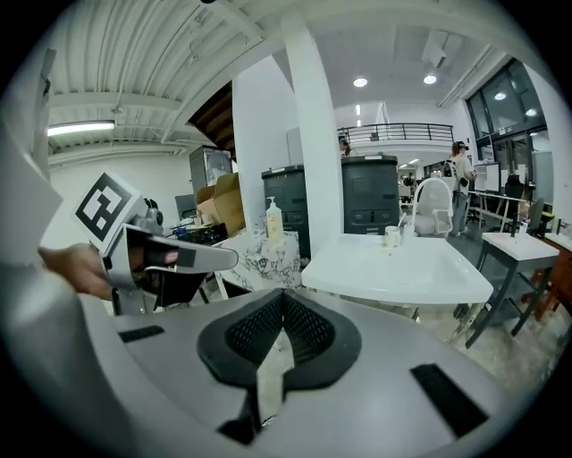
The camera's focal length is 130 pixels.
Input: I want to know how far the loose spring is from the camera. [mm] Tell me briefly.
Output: No loose spring in view, so I can't say.
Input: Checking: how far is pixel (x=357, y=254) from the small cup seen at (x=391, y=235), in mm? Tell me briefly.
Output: Straight-line distance, pixel (x=357, y=254) to the small cup seen at (x=391, y=235): 216 millimetres.
